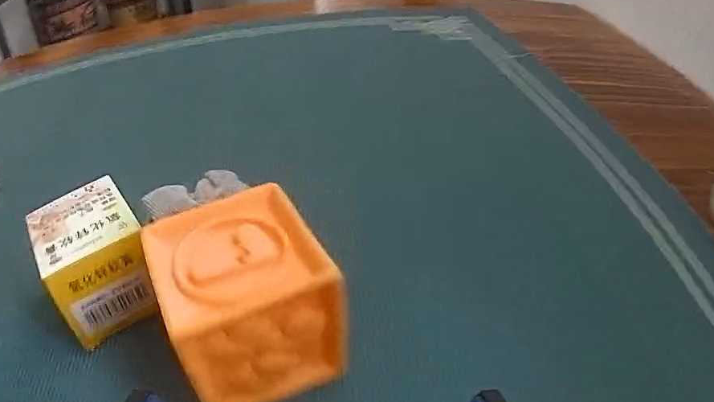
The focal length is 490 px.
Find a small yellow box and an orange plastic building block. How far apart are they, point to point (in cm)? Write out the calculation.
Small yellow box: pixel (85, 239), depth ≈ 17.7 cm
Orange plastic building block: pixel (250, 293), depth ≈ 14.2 cm
Offset across the image ≈ 7.3 cm
Depth offset = 17.7 − 14.2 = 3.5 cm
Total distance = √(offset across the image² + depth offset²) = √(7.3² + 3.5²) = 8.1 cm
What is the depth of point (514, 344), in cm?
18.3
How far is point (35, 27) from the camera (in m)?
1.235
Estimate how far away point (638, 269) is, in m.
0.205
